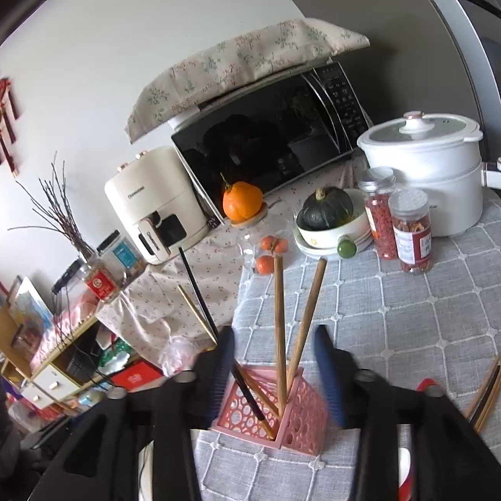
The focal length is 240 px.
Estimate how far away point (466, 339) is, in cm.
20.8
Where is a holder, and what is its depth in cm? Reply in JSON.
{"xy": [300, 432], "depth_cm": 17.8}
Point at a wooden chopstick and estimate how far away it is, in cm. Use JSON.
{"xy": [300, 341], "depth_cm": 15.1}
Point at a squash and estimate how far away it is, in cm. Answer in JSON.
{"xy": [328, 209], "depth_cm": 39.9}
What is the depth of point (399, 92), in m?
0.469
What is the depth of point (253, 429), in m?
0.217
